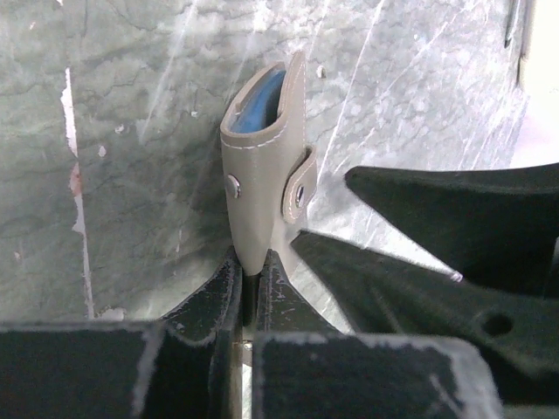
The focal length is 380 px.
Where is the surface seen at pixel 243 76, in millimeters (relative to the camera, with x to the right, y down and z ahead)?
(-15, -53, 150)

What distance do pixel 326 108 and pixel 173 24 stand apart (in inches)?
3.70

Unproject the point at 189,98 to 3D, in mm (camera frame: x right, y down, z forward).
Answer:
(-32, -40, 136)

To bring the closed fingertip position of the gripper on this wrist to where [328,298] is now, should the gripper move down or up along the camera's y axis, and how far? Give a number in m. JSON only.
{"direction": "down", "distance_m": 0.043}

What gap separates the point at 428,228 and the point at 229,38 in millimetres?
123

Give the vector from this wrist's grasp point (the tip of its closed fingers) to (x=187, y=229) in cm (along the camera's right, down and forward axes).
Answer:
(-2.9, -1.0, 0.3)

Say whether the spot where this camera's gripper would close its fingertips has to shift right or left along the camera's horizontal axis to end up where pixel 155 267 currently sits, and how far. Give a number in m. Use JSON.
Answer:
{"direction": "left", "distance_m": 0.040}

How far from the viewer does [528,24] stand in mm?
393

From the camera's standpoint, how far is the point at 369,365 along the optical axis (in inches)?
1.26

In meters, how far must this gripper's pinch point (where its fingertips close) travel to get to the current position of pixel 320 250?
0.025

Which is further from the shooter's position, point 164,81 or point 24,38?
point 164,81

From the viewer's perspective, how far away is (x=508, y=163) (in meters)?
0.547

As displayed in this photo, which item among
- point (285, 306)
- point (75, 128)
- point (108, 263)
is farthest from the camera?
point (108, 263)

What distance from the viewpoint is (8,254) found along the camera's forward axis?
0.351 ft

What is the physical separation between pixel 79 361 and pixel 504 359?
0.110m

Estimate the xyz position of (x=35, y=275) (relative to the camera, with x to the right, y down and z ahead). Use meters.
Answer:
(-0.075, 0.020, 0.114)

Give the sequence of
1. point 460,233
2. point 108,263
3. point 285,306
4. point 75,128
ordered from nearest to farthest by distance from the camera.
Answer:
point 285,306 → point 75,128 → point 108,263 → point 460,233

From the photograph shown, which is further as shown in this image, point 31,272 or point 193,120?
point 193,120

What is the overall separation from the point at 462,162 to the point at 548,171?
0.831 ft

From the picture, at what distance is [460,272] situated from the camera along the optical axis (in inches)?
7.46

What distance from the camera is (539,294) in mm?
143

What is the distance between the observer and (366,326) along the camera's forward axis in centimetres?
15.3

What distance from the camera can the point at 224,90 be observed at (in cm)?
14.6

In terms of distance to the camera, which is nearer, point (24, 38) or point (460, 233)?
point (24, 38)

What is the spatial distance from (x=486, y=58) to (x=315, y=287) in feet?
0.896

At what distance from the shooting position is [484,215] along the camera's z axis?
0.160m

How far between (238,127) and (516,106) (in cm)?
50.1
